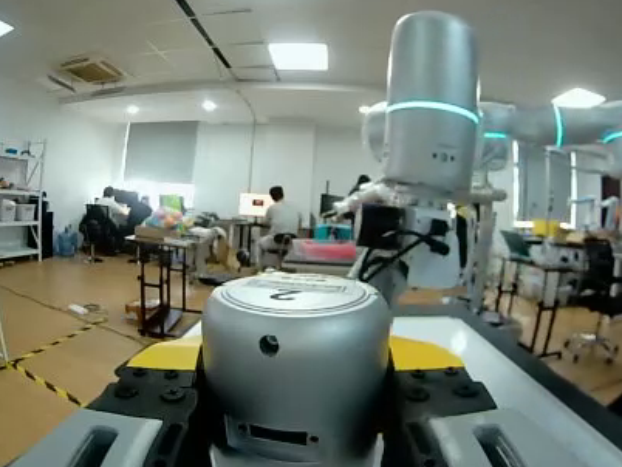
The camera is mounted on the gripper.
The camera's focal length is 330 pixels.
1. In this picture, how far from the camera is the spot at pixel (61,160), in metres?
4.004
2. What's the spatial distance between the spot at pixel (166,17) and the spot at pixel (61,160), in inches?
131.3
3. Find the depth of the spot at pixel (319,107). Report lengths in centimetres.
451.9
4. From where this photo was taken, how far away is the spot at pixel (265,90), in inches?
154.9
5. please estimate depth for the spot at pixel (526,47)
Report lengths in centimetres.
227.9
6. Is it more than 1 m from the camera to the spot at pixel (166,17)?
yes
